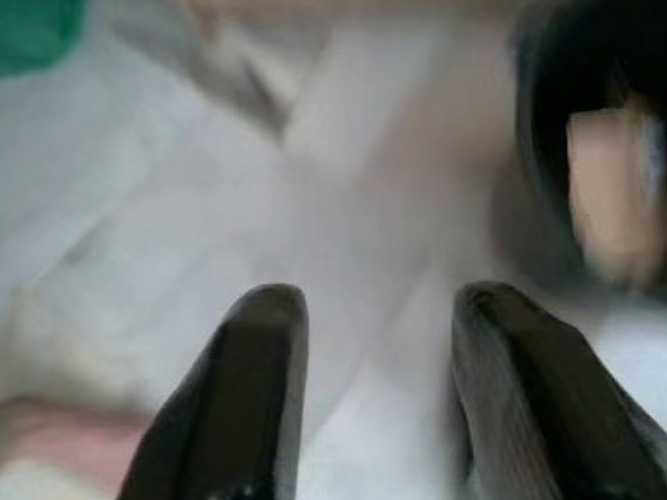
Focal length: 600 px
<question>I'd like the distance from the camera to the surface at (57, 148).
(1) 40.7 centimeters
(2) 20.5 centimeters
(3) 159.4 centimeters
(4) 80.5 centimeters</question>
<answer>4</answer>
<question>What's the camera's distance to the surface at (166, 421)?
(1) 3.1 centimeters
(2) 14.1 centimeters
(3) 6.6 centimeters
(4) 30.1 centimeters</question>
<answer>3</answer>
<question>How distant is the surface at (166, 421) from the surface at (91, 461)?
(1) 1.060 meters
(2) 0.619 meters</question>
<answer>2</answer>
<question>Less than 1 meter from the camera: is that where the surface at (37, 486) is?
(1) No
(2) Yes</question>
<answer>2</answer>
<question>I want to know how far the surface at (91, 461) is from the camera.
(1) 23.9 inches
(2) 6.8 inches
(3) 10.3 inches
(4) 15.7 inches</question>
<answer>1</answer>
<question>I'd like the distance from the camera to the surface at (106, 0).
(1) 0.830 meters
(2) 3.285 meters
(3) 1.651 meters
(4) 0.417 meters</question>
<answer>1</answer>
